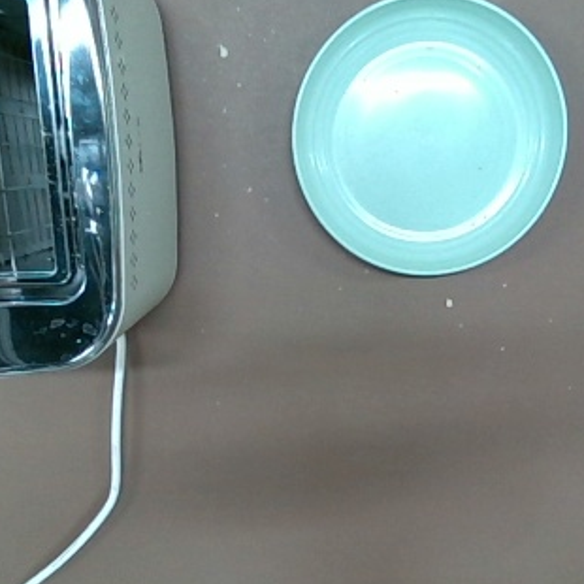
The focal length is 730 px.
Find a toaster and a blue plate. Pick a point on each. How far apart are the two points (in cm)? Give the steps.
Toaster: at (44, 32), depth ≈ 35.7 cm
Blue plate: at (428, 119), depth ≈ 53.7 cm
Offset in the image plane ≈ 21.3 cm
Depth offset = 53.7 − 35.7 = 18.0 cm
Total distance = √(offset in the image plane² + depth offset²) = √(21.3² + 18.0²) = 27.9 cm
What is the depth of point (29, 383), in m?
0.586
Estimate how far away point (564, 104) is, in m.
0.520
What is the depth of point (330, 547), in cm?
62.7
